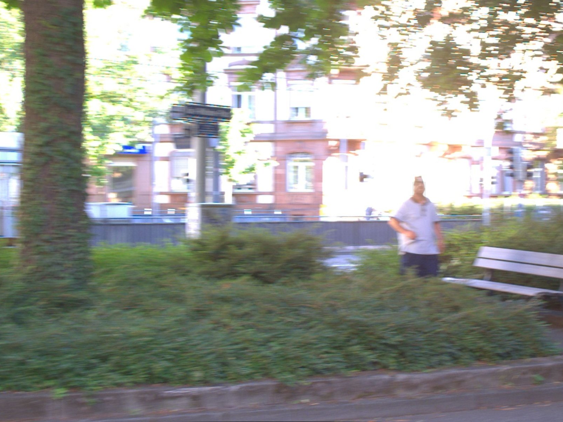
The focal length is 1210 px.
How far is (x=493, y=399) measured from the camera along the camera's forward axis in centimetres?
914

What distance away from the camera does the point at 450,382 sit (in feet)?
30.1

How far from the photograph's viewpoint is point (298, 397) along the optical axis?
8690 mm

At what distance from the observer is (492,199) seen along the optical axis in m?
63.7

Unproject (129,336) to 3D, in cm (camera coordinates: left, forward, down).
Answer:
(109, 870, 90)

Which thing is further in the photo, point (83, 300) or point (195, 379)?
point (83, 300)

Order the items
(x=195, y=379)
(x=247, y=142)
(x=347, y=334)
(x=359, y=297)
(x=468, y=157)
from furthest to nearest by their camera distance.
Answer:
1. (x=468, y=157)
2. (x=247, y=142)
3. (x=359, y=297)
4. (x=347, y=334)
5. (x=195, y=379)

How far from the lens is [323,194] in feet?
206

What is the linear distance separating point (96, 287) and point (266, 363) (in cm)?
256

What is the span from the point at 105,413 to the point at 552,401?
349 centimetres

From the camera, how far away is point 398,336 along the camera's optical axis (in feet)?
30.5

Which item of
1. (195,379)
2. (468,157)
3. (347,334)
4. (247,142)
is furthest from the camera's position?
(468,157)

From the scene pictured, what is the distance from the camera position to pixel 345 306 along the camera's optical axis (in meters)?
10.1

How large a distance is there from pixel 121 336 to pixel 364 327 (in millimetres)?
1932

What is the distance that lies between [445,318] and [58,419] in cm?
347

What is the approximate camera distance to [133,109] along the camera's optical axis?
4728 cm

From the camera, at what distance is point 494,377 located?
935cm

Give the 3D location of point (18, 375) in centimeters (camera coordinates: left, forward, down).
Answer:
(180, 824, 112)

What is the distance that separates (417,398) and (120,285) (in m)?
4.24

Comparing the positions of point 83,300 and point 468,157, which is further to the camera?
point 468,157

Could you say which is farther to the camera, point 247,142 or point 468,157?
point 468,157

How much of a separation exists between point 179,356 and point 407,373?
179cm

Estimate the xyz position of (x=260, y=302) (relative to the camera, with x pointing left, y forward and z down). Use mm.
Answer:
(176, 10120, 761)
